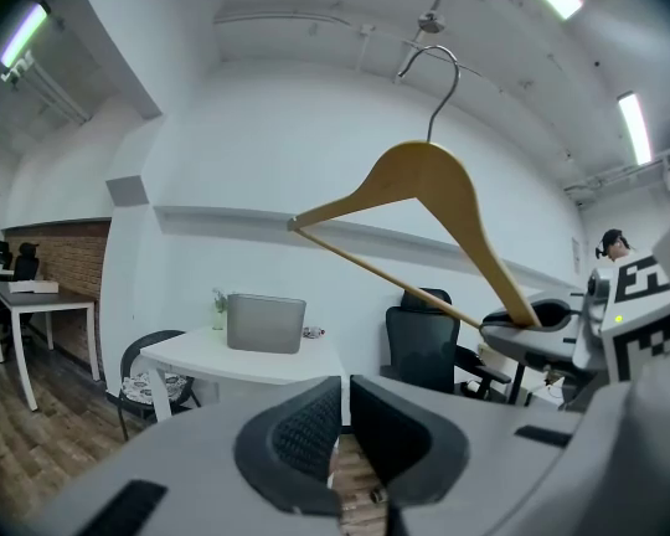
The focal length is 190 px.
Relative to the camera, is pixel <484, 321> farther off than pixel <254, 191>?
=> no
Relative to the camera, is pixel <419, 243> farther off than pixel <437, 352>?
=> yes
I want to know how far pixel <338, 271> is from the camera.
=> 1.232 m
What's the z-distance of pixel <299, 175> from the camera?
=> 1.101 m
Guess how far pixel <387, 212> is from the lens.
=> 1.152 m
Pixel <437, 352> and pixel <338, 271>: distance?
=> 0.840 m
